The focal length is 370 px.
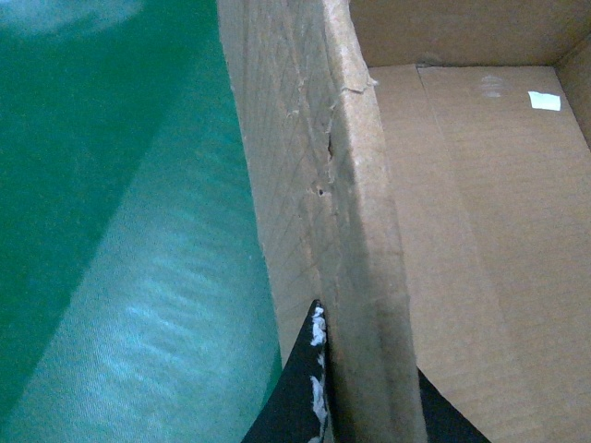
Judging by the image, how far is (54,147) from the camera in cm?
28.8

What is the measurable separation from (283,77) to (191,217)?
0.19 m

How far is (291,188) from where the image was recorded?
0.13 metres

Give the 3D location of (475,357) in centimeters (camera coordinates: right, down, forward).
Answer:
(11.0, 8.3, 24.1)

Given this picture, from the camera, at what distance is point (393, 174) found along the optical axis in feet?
0.91

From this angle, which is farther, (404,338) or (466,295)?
(466,295)

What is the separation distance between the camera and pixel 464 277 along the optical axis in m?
0.26

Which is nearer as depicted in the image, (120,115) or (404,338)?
(404,338)

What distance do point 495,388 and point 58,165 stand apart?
1.138ft

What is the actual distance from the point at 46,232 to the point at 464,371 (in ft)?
0.98

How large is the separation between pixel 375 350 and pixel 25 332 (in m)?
0.26

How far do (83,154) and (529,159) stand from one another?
1.169ft

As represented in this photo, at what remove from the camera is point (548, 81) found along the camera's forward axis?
0.34m

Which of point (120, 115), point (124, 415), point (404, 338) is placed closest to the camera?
point (404, 338)

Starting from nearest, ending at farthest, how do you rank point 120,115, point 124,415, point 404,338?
point 404,338, point 124,415, point 120,115

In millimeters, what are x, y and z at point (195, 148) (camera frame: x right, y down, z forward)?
(-88, -66, 300)

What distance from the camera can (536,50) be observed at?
0.33 metres

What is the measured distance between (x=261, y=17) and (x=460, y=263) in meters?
0.20

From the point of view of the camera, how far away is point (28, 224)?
26.3 centimetres

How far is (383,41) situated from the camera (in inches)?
11.22

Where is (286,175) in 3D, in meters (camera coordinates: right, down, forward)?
(-0.006, -0.019, 0.134)

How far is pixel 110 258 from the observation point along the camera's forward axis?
0.851 feet
